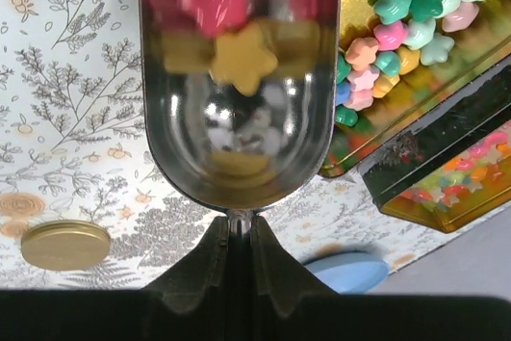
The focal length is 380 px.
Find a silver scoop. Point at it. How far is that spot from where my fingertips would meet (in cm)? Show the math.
Where the fingertips would meet: at (241, 220), depth ≈ 14.9 cm
Silver scoop: at (237, 152), depth ≈ 12.2 cm
Forward = object depth - fingertip depth = 12.2 - 14.9 = -2.7 cm
Right of the fingertips ≈ -0.1 cm
Down from the fingertips ≈ -2.5 cm
Straight-line distance = √(forward² + right² + down²) = √((-2.7)² + (-0.1)² + (-2.5)²) = 3.7 cm
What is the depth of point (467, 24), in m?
0.256
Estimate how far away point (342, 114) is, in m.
0.298
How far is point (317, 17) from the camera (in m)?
0.116
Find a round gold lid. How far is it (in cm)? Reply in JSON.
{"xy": [62, 245], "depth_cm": 37.3}
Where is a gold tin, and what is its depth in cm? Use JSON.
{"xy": [510, 18], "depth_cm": 23.4}
